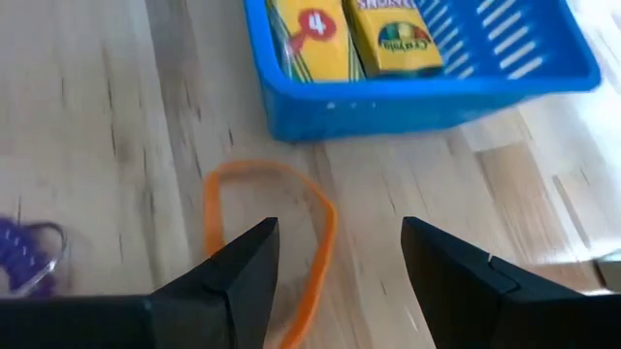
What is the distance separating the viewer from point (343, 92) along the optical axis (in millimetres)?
71

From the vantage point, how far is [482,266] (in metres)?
0.070

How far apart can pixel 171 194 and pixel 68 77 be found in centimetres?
5.7

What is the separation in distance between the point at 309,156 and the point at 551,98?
0.157 metres

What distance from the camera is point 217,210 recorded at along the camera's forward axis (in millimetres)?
111

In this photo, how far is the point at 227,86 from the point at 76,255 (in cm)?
7.8

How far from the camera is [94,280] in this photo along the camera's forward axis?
0.094 meters

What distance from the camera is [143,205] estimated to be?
10.5 cm

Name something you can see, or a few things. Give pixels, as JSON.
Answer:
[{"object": "orange band", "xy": [321, 260]}]

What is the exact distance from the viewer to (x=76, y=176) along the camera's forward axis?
4.02 inches

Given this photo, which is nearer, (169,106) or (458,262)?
(458,262)

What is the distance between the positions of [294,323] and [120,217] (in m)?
0.067

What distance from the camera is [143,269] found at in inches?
3.89

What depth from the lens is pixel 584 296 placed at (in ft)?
0.143

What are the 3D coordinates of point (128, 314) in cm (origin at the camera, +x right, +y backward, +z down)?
(-2.1, -3.5, 1.6)

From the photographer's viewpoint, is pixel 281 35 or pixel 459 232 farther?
pixel 459 232

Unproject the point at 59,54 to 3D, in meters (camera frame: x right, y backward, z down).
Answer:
(-0.094, -0.113, -0.044)

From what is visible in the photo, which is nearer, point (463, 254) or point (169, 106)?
point (463, 254)
